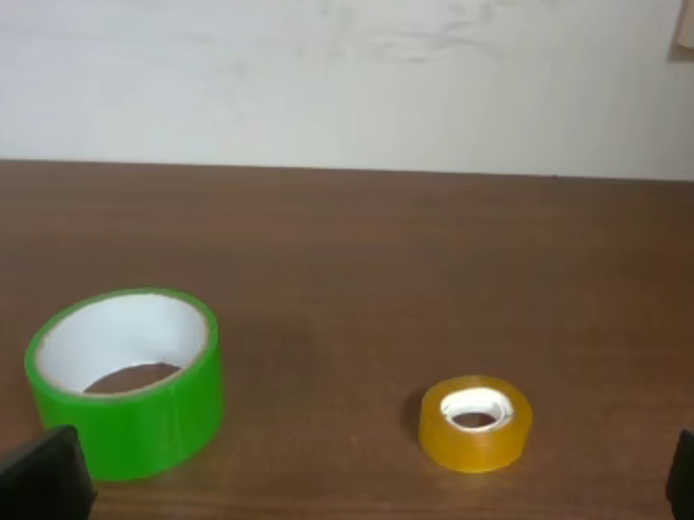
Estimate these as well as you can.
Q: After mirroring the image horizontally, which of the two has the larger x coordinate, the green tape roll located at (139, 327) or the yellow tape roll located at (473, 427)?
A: the green tape roll
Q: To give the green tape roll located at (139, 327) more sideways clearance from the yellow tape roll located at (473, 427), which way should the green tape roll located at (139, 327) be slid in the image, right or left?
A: left
